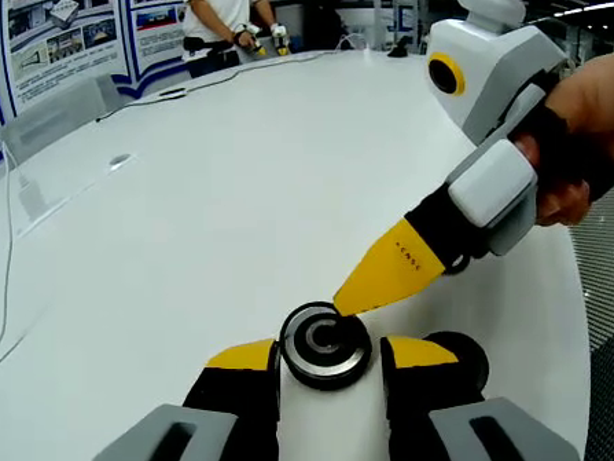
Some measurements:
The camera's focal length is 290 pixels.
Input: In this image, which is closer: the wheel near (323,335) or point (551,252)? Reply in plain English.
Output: Between the wheel near (323,335) and point (551,252), the one closer to the camera is the wheel near (323,335).
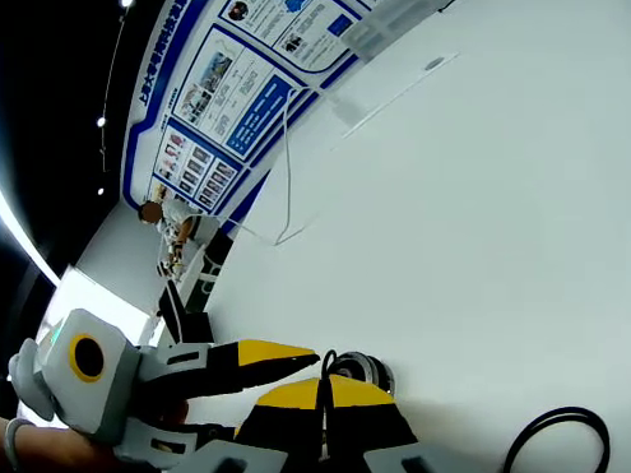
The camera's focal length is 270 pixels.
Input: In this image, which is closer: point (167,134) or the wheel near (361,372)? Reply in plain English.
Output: Between point (167,134) and the wheel near (361,372), the one closer to the camera is the wheel near (361,372).
